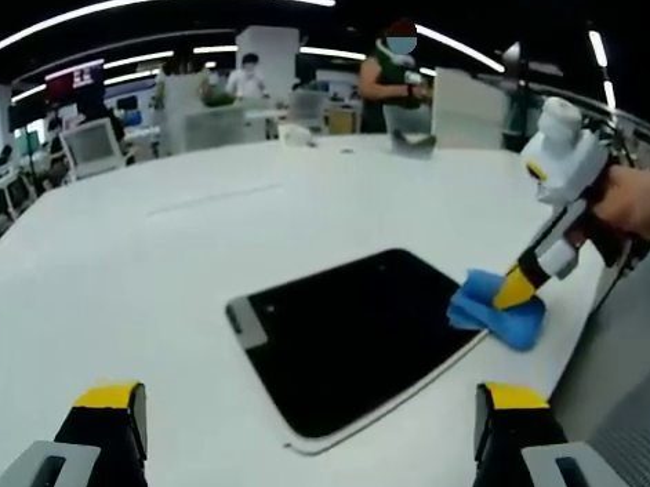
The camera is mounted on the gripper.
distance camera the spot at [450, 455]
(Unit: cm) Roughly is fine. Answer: 14 centimetres
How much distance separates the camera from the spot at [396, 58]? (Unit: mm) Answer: 1343 millimetres
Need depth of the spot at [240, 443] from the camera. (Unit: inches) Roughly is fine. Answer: 6 inches
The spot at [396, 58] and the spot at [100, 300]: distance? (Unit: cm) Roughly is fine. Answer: 167 centimetres
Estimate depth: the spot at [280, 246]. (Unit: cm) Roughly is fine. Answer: 37 centimetres
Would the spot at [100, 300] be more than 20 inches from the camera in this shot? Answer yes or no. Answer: no
